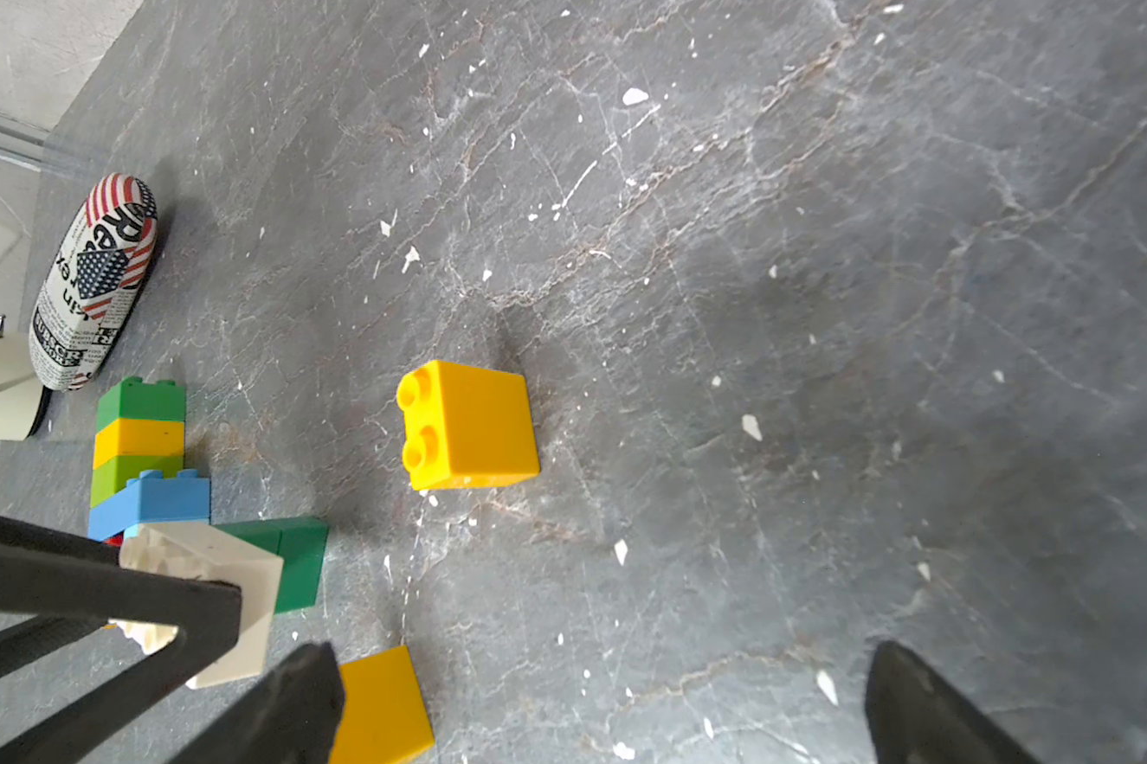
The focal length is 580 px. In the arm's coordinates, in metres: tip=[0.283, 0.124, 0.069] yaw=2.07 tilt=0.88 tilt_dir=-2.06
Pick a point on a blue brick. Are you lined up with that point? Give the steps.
Blue brick: pixel (158, 498)
Going straight down, the gripper lands at: (749, 610)
Error right in the image: about -0.287 m
Error up in the image: about 0.022 m
Image right, in the arm's axes = (cos(yaw), sin(yaw)) = (cos(2.07), sin(2.07)) = (-0.479, 0.878)
Image up, in the arm's axes = (-sin(yaw), cos(yaw)) = (-0.878, -0.479)
Move = error right * image right + error up * image up = -0.287 * (-0.479, 0.878) + 0.022 * (-0.878, -0.479) = (0.118, -0.263) m
New position = tip + move = (0.283, 0.124) + (0.118, -0.263) = (0.401, -0.139) m
Distance to move = sqrt(0.118^2 + (-0.263)^2) = 0.288 m
Lined up (within 0.02 m)? 0.288 >= 0.02, so no
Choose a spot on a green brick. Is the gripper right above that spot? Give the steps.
Green brick: pixel (141, 401)
Going straight down, the gripper lands at: (749, 610)
Error right in the image: about -0.330 m
Error up in the image: about 0.069 m
Image right, in the arm's axes = (cos(yaw), sin(yaw)) = (cos(2.07), sin(2.07)) = (-0.479, 0.878)
Image up, in the arm's axes = (-sin(yaw), cos(yaw)) = (-0.878, -0.479)
Move = error right * image right + error up * image up = -0.330 * (-0.479, 0.878) + 0.069 * (-0.878, -0.479) = (0.097, -0.323) m
New position = tip + move = (0.283, 0.124) + (0.097, -0.323) = (0.380, -0.199) m
Distance to move = sqrt(0.097^2 + (-0.323)^2) = 0.337 m
Lined up (within 0.02 m)? 0.337 >= 0.02, so no
